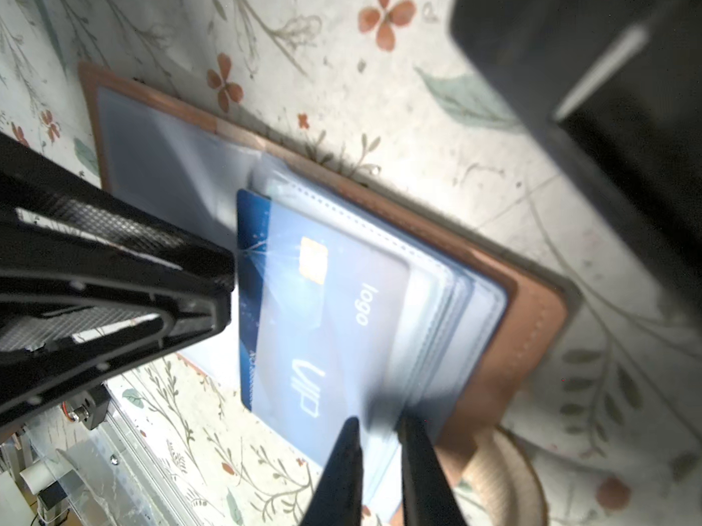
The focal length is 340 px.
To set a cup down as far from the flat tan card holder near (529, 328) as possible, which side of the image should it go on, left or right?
left
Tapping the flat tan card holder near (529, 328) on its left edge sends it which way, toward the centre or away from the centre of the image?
away from the centre
